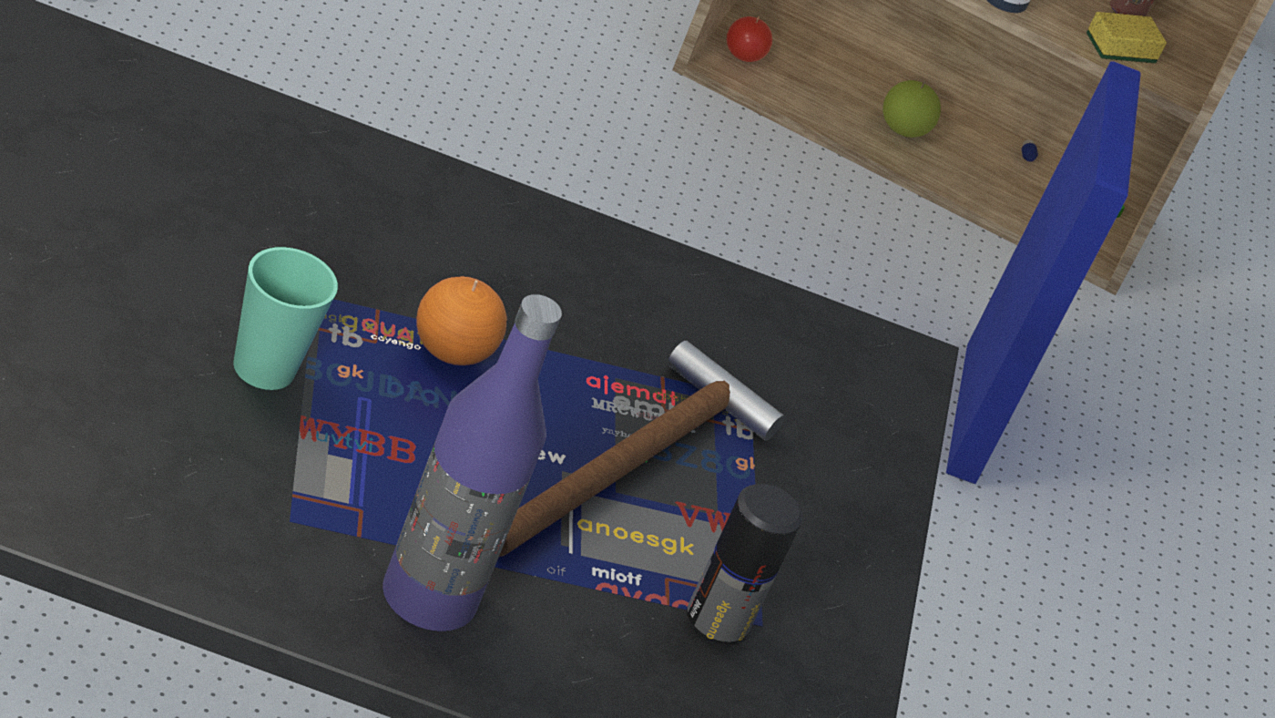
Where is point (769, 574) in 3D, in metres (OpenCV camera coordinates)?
(0.102, 0.167, 2.508)

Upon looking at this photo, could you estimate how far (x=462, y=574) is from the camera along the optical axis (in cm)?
243.0

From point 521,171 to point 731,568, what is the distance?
5.792 feet

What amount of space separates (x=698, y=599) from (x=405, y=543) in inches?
9.88

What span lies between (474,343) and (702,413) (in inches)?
8.17

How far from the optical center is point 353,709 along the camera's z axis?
341.3cm

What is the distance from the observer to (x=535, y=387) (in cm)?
234.9

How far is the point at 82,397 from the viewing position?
8.324 feet

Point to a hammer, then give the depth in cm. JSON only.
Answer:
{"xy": [649, 440], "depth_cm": 267.4}

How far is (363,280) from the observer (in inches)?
108.34

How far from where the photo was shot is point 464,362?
2.682 m

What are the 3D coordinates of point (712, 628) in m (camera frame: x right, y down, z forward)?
(0.059, 0.212, 2.542)

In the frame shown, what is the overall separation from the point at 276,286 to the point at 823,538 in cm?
50.0

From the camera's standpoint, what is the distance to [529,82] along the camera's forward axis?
4361mm

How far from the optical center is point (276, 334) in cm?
256.4

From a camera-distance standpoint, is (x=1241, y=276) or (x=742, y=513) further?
(x=1241, y=276)

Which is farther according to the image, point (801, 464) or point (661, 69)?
point (661, 69)

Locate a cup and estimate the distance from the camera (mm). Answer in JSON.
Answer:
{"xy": [280, 314], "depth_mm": 2548}

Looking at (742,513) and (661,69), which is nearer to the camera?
(742,513)
